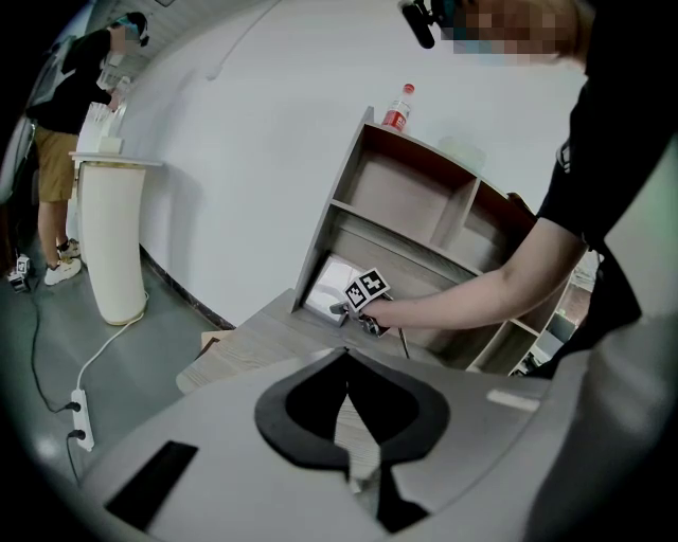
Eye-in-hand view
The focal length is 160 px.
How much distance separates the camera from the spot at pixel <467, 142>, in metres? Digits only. 0.364
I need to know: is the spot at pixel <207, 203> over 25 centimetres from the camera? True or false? True.
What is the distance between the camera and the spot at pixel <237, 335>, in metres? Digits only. 0.320
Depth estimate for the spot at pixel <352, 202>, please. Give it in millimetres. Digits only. 485
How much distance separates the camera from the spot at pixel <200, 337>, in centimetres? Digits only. 68.7
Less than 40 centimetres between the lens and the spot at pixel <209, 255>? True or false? False.
